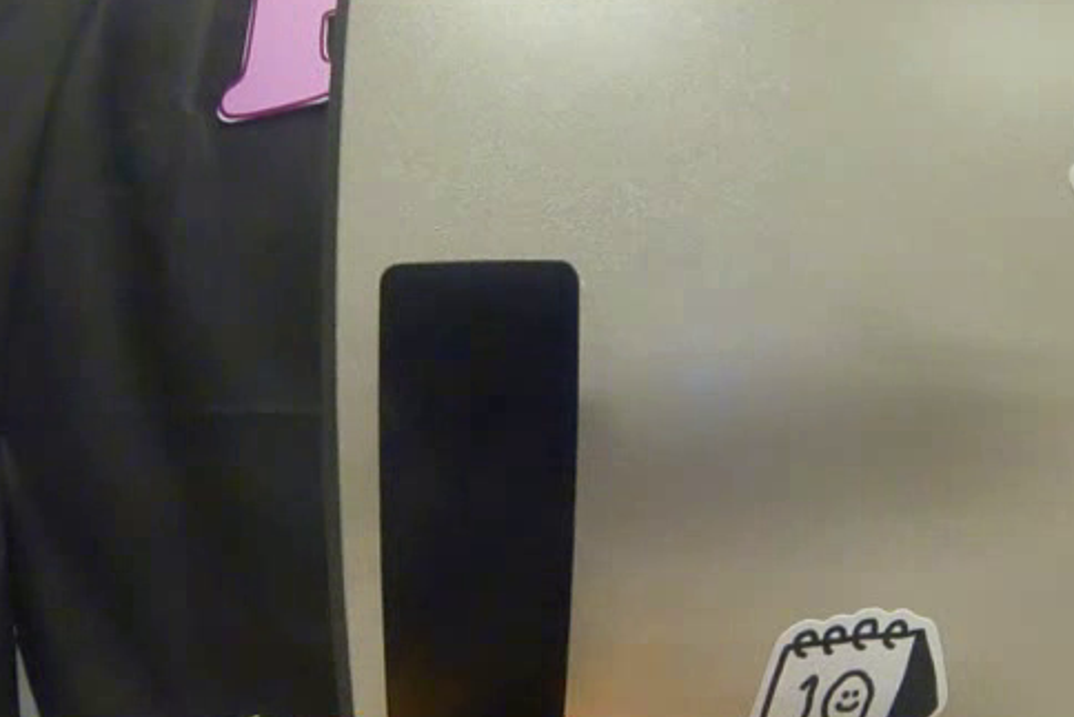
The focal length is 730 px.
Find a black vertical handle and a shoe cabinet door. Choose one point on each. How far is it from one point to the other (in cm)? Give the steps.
Black vertical handle: at (475, 502), depth ~ 11.4 cm
Shoe cabinet door: at (873, 345), depth ~ 13.8 cm
Offset in the image plane ~ 9.0 cm
Depth offset = 13.8 - 11.4 = 2.4 cm
Distance = sqrt(offset in the image plane**2 + depth offset**2) = sqrt(9.0**2 + 2.4**2) = 9.3 cm
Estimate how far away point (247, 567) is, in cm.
68.4
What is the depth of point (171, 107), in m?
0.742
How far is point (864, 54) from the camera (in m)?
0.130
